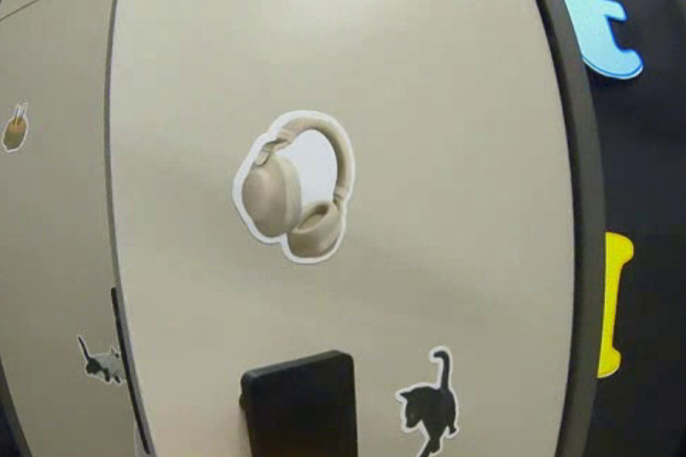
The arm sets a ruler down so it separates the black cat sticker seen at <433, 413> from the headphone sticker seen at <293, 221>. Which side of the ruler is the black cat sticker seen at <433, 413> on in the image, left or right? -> right
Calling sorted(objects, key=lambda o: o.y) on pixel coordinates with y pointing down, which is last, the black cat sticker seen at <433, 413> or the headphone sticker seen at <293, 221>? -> the black cat sticker
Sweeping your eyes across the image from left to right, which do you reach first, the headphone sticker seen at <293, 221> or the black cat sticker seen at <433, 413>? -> the headphone sticker
